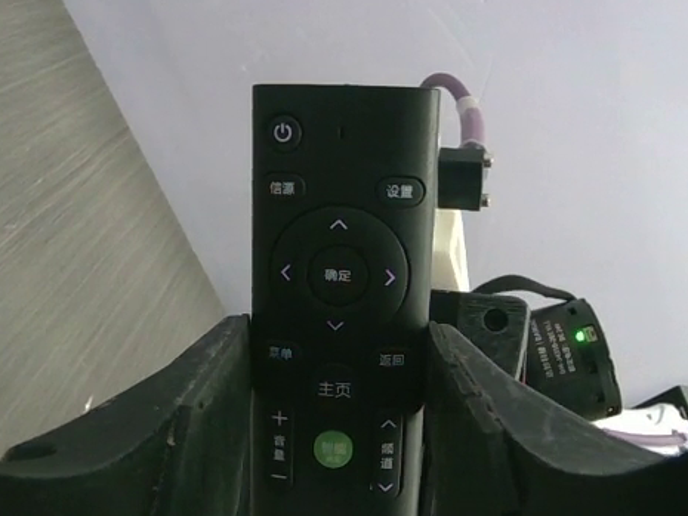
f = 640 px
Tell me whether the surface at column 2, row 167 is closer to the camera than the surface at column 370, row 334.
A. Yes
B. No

B. No

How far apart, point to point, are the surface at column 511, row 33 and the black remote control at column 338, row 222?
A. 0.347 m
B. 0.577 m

B. 0.577 m

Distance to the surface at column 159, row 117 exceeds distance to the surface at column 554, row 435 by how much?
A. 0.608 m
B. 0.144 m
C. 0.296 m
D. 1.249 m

A. 0.608 m

